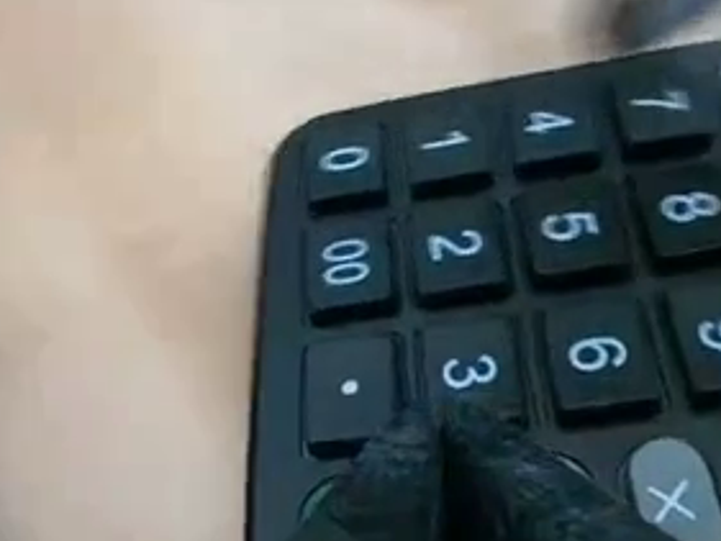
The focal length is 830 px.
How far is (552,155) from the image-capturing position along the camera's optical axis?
0.141 m

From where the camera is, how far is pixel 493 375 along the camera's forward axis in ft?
0.394

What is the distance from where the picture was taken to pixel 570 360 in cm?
11.9

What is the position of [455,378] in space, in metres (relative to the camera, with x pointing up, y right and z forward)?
(-0.016, 0.014, 0.121)

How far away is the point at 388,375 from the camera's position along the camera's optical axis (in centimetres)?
12.3

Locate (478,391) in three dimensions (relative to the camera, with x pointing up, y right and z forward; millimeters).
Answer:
(-17, 17, 119)

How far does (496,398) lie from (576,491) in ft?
0.135

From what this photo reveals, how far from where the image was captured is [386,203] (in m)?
0.144

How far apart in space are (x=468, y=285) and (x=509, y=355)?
1.3 cm

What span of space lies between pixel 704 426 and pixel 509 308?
0.032m

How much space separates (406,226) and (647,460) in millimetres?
54

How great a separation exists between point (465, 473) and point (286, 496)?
38mm

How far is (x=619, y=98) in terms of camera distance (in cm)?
14.5

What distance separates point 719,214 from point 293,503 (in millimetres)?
79

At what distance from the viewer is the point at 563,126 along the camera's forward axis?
14.4 cm

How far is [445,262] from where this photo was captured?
0.132 metres

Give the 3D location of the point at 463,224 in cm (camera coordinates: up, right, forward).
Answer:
(0.7, 1.7, 13.7)

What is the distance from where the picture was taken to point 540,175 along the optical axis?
0.142 m
